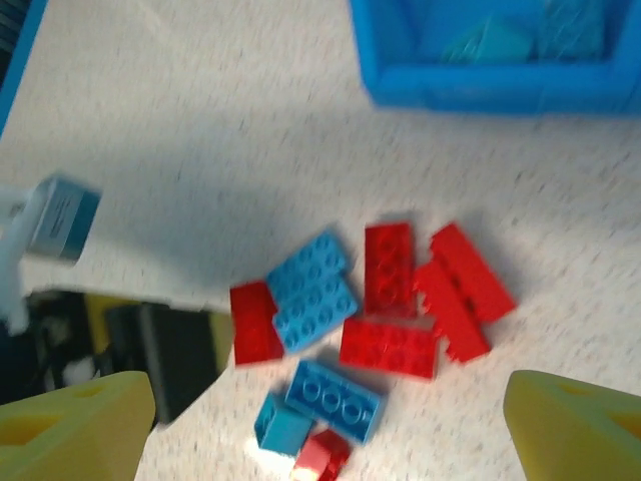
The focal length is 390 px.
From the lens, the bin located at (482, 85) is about 23.3 cm away.
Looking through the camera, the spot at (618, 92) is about 20.3 cm away.
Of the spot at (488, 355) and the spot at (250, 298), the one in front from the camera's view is the spot at (488, 355).
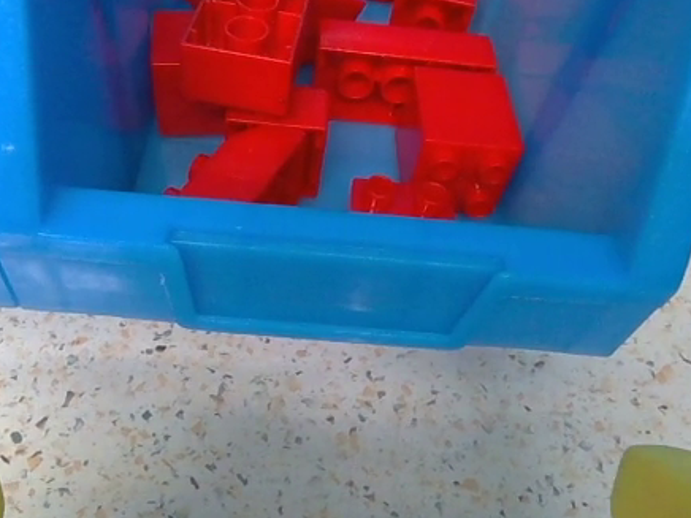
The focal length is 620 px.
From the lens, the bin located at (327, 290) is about 14.8 cm away.
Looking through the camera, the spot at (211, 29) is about 18.3 cm away.
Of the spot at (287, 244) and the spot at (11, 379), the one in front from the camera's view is the spot at (287, 244).
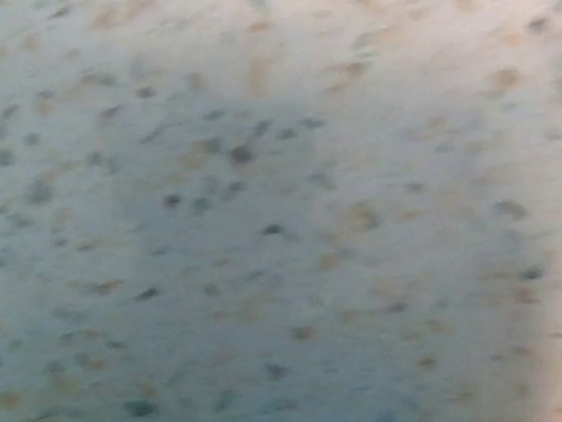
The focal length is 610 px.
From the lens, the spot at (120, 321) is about 8.8 cm away.
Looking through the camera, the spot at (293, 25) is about 8.9 cm away.
